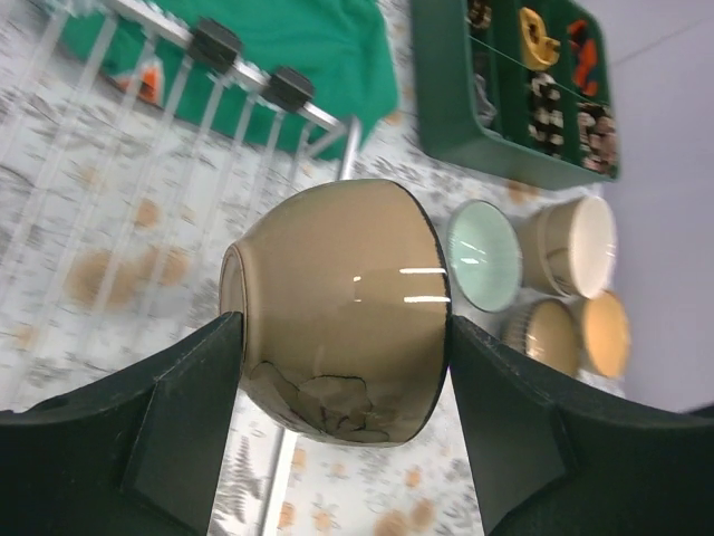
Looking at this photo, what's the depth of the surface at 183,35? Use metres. About 0.264 m
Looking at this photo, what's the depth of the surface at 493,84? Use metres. About 0.459 m
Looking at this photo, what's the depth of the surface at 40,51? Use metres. About 0.281 m
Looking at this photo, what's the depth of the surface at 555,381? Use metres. About 0.089 m
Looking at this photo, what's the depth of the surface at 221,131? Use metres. About 0.338 m
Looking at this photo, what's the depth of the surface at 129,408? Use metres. About 0.073 m
